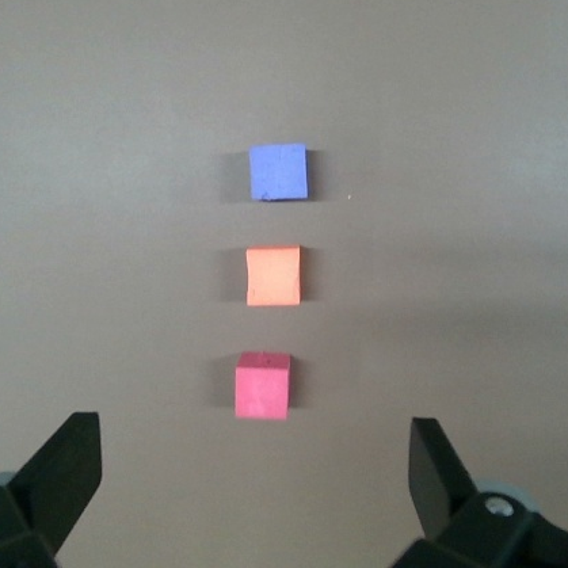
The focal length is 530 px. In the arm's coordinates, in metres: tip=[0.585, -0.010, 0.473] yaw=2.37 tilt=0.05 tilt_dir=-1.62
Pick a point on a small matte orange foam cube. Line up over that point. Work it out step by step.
Small matte orange foam cube: pixel (274, 266)
Where the gripper would land: (292, 284)
Error right in the picture ≈ -0.019 m
Error up in the picture ≈ 0.021 m
Picture right, in the arm's axes = (cos(yaw), sin(yaw)) = (cos(2.37), sin(2.37)) = (-0.717, 0.697)
Picture up, in the arm's axes = (-sin(yaw), cos(yaw)) = (-0.697, -0.717)
Move = error right × picture right + error up × picture up = -0.019 × (-0.717, 0.697) + 0.021 × (-0.697, -0.717) = (-0.001, -0.028) m
New position = tip + move = (0.585, -0.010) + (-0.001, -0.028) = (0.584, -0.038) m
Distance to move = √((-0.001)² + (-0.028)²) = 0.028 m
Lined up already (within 0.02 m)? 0.028 ≥ 0.02, so no
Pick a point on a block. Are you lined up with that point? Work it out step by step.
Block: pixel (262, 370)
Where the gripper would land: (292, 284)
Error right in the picture ≈ -0.037 m
Error up in the picture ≈ -0.098 m
Picture right, in the arm's axes = (cos(yaw), sin(yaw)) = (cos(2.37), sin(2.37)) = (-0.717, 0.697)
Picture up, in the arm's axes = (-sin(yaw), cos(yaw)) = (-0.697, -0.717)
Move = error right × picture right + error up × picture up = -0.037 × (-0.717, 0.697) + (-0.098) × (-0.697, -0.717) = (0.095, 0.044) m
New position = tip + move = (0.585, -0.010) + (0.095, 0.044) = (0.680, 0.034) m
Distance to move = √(0.095² + 0.044²) = 0.105 m
Lined up (within 0.02 m)? 0.105 ≥ 0.02, so no
